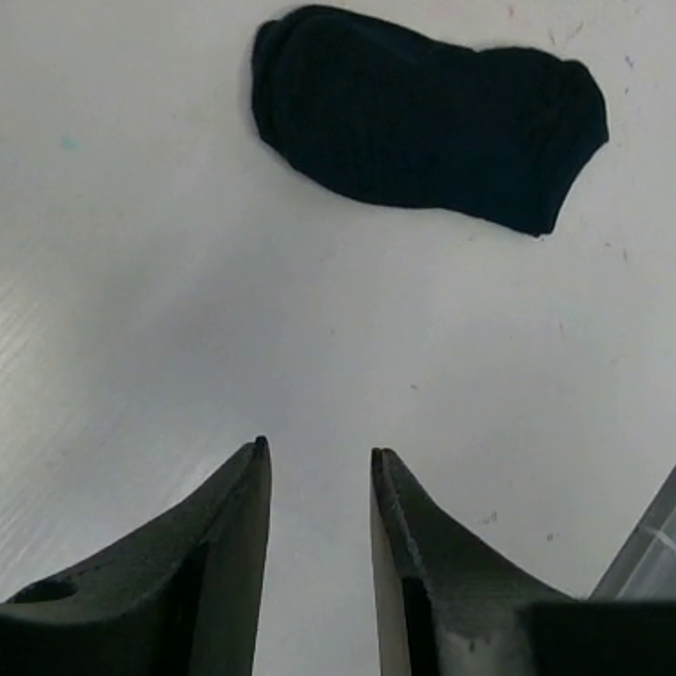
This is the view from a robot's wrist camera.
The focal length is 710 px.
How much jaw opening does the dark navy sock located at (399, 118) require? Answer in centimetres. 8.1
How far does the camera sit from the dark navy sock located at (399, 118)? Answer in centimetres. 33.4
